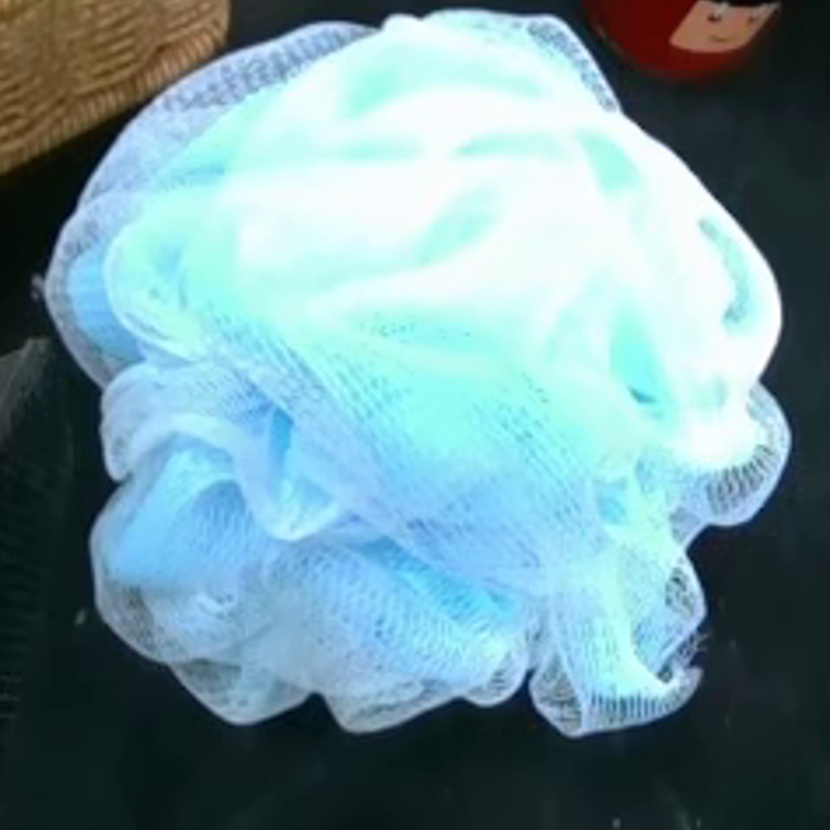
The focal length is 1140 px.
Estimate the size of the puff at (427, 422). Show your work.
Real size: about 12.3 cm
Edges: (382, 22), (459, 697)
Size in the image = sqrt((459 - 382)^2 + (697 - 22)^2) = 679 px
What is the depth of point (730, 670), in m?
0.275
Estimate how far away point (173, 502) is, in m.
0.192
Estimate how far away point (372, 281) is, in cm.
18.1
